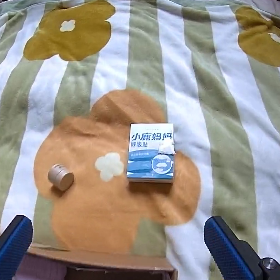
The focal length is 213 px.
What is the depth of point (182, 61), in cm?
38.5
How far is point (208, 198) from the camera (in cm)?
27.5
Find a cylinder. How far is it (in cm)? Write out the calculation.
Position in the image: (60, 177)
Edge pixels: (50, 168), (70, 186)
Span in pixels = sqrt((70 - 50)**2 + (186 - 168)**2) = 27 px
Actual span ~ 4.1 cm
Depth = focal length * actual span / span in pixels = 213 * 4.1 / 27 = 32.3 cm
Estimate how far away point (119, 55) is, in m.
0.407
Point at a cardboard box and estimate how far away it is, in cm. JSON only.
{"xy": [102, 263], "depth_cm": 18.7}
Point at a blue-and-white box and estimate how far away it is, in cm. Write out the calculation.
Position in the image: (151, 152)
Edge pixels: (128, 152), (174, 153)
Span in pixels = sqrt((174 - 128)**2 + (153 - 152)**2) = 46 px
Actual span ~ 6.5 cm
Depth = focal length * actual span / span in pixels = 213 * 6.5 / 46 = 30.1 cm
